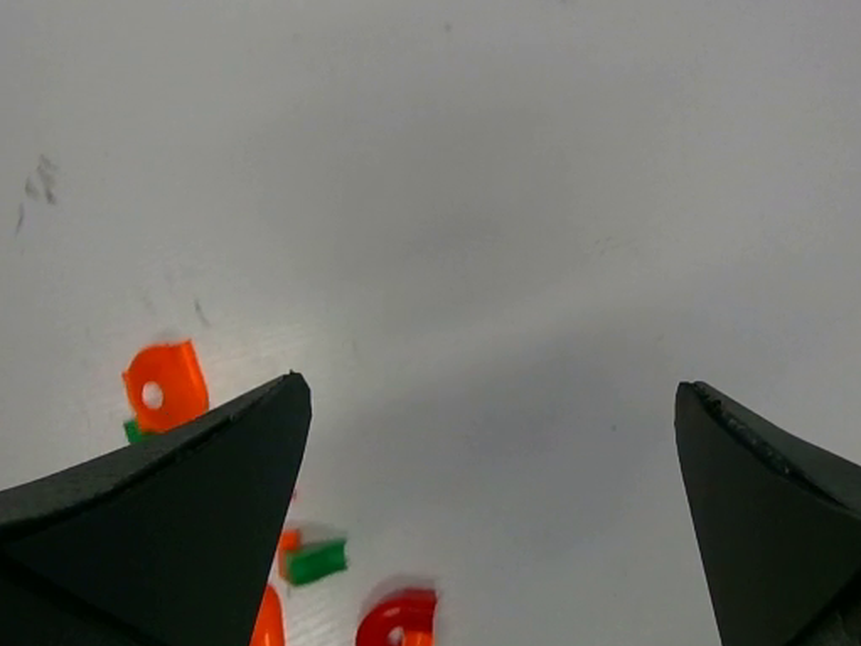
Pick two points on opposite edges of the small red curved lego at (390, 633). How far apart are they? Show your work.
Real size ≈ 3.9 cm
Edges: (358, 630), (432, 638)
Size in pixels = √((432 - 358)² + (638 - 630)²) = 74 px
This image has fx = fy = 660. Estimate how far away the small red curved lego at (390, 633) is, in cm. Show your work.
Depth = focal length · real size / size in pixels = 660 · 3.9 / 74 = 34.8 cm
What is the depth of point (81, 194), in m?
0.352
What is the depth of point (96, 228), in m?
0.351
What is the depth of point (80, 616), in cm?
7.2
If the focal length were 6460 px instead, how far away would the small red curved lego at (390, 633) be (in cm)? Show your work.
Depth = focal length · real size / size in pixels = 6460 · 3.9 / 74 = 340.5 cm
